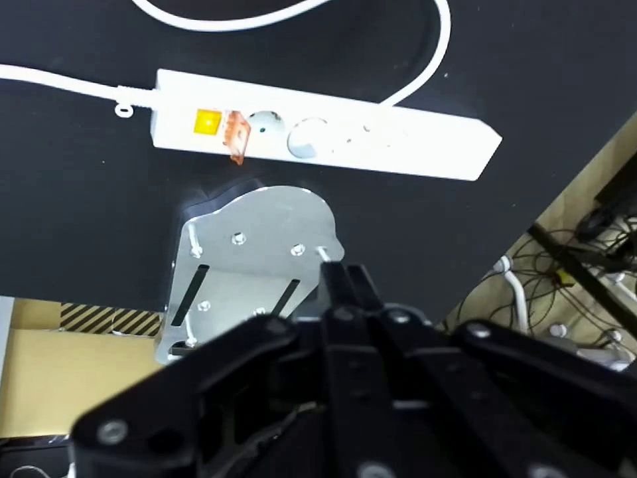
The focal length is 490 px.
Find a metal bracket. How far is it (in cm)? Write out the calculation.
Position in the image: (261, 265)
Edges: (169, 292), (335, 227)
Size in pixels = √((335 − 169)² + (292 − 227)²) = 178 px
True size ≈ 18.8 cm
Depth = focal length × true size / size in pixels = 490 × 18.8 / 178 = 51.8 cm
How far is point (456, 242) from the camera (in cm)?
60.3
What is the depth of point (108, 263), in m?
0.50
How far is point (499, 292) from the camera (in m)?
2.07
